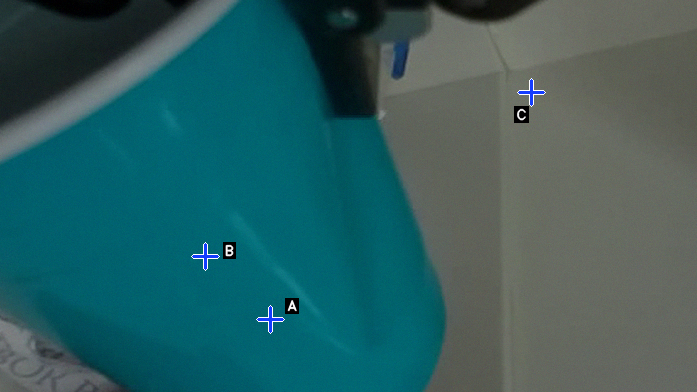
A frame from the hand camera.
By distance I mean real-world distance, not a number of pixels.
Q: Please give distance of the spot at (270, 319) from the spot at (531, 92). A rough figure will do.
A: Around 588 mm.
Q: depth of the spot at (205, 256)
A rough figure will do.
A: Roughly 139 mm from the viewpoint.
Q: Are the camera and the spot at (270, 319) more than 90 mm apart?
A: yes
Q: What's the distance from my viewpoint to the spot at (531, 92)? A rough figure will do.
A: The spot at (531, 92) sits about 711 mm away.
